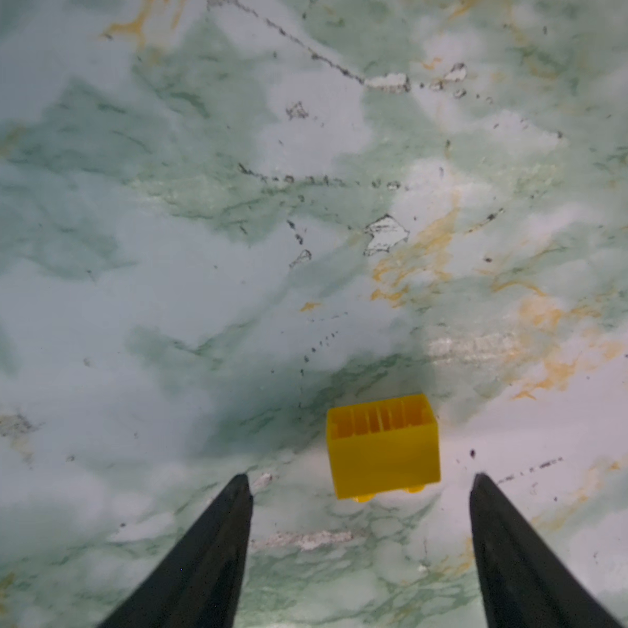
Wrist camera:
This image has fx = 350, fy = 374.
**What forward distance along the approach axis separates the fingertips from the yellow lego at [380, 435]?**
about 0.010 m

